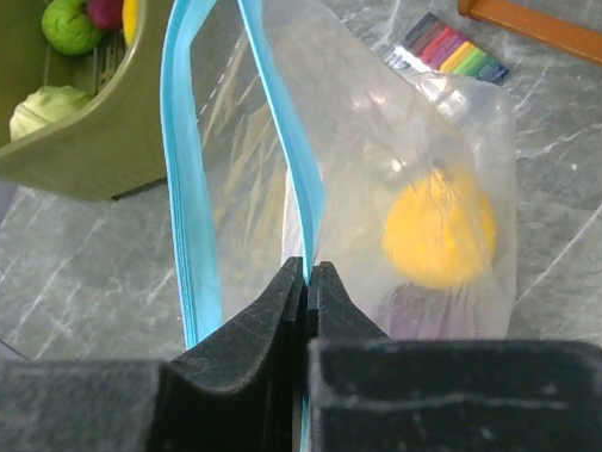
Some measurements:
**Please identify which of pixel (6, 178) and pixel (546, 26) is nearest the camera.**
pixel (546, 26)

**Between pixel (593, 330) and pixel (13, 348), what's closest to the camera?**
pixel (593, 330)

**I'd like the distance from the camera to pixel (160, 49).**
0.417 m

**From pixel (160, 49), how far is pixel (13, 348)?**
0.429 m

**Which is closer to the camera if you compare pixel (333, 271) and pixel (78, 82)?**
pixel (333, 271)

